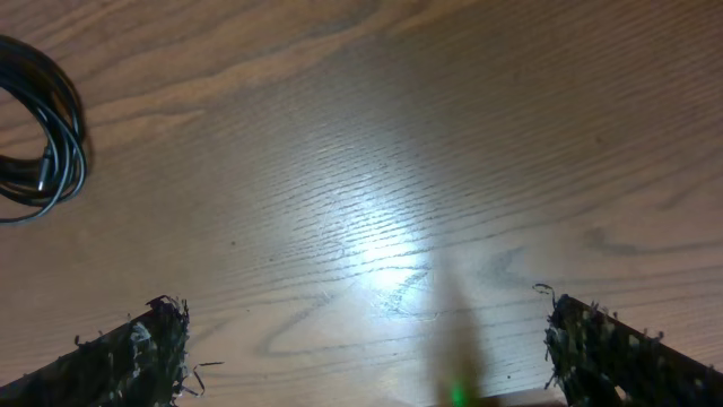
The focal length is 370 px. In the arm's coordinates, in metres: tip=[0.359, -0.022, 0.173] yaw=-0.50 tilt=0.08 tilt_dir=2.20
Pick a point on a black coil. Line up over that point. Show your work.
Black coil: at (41, 181)
Where the gripper would land: (378, 152)
Error right in the image ~ -0.262 m
Error up in the image ~ -0.027 m
Image right, in the arm's axes = (cos(yaw), sin(yaw)) = (cos(-0.50), sin(-0.50)) = (0.878, -0.479)
Image up, in the arm's axes = (-sin(yaw), cos(yaw)) = (0.479, 0.878)
Move = error right * image right + error up * image up = -0.262 * (0.878, -0.479) + (-0.027) * (0.479, 0.878) = (-0.243, 0.102) m
New position = tip + move = (0.359, -0.022) + (-0.243, 0.102) = (0.116, 0.080) m
Length of the move = sqrt((-0.243)**2 + 0.102**2) = 0.264 m
Lined up before the move (within 0.02 m)? 0.264 >= 0.02, so no
